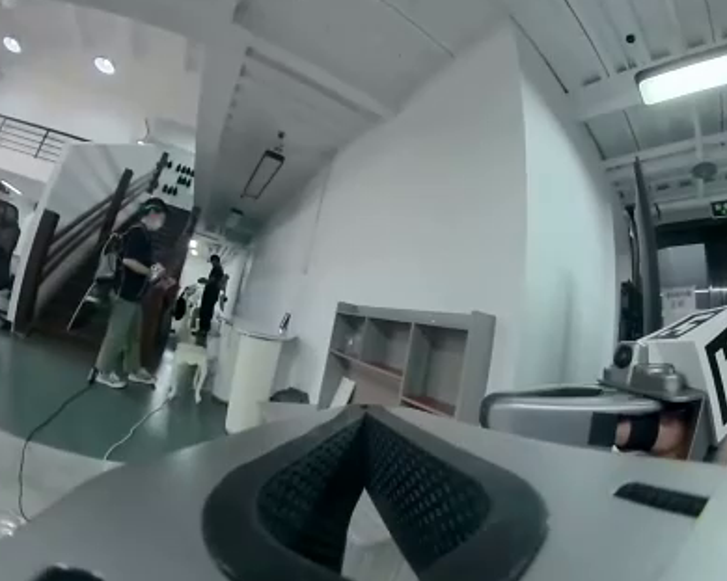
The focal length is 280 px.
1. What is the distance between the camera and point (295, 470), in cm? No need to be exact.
8 cm
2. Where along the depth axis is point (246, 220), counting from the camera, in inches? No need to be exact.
209 in
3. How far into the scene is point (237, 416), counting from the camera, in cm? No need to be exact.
183 cm
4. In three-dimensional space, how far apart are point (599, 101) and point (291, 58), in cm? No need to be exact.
203 cm
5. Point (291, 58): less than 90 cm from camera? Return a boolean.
false
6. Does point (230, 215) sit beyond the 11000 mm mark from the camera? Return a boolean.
false
